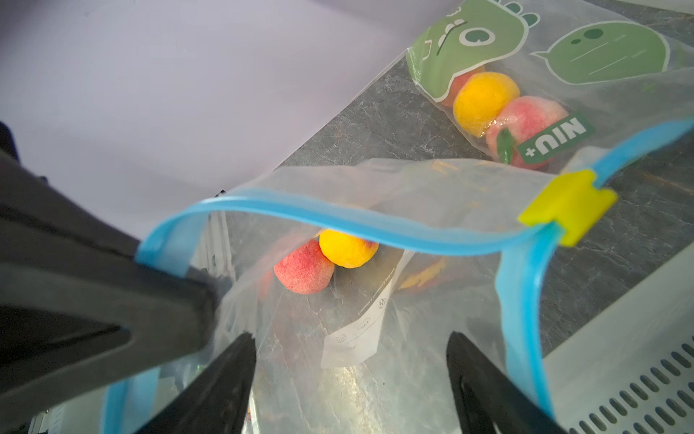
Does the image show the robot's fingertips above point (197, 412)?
Yes
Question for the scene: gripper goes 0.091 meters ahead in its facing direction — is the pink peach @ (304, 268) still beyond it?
Yes
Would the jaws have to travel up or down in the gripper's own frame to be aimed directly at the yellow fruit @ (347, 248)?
down
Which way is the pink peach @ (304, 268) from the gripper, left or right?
left
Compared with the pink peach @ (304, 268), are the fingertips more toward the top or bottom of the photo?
Bottom
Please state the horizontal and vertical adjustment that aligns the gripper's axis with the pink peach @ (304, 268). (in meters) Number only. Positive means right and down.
(-0.056, 0.104)
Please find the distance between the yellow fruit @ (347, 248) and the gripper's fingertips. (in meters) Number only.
0.179
